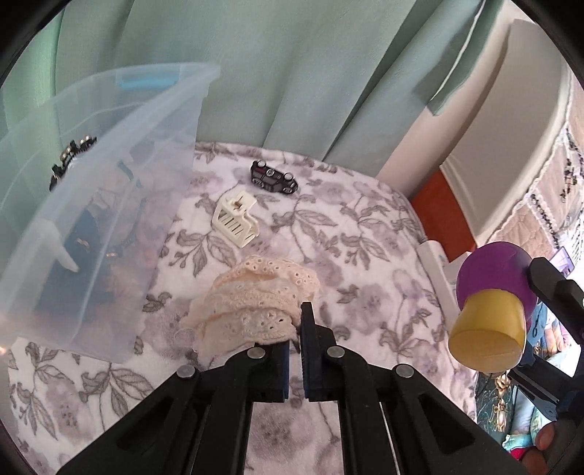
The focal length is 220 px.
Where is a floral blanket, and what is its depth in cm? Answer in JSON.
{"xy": [365, 227], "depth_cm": 32.1}
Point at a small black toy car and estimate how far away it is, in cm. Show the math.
Location: (273, 177)
Opposite edges: (250, 169), (297, 190)
Size in pixels = √((297 − 250)² + (190 − 169)²) = 51 px
Physical size ≈ 7.1 cm
Distance = focal length × physical size / size in pixels = 220 × 7.1 / 51 = 30.6 cm
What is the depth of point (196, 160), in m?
0.305
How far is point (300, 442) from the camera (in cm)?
14.1
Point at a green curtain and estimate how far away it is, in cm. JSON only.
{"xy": [292, 73], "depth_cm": 22.6}
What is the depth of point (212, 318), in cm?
11.2
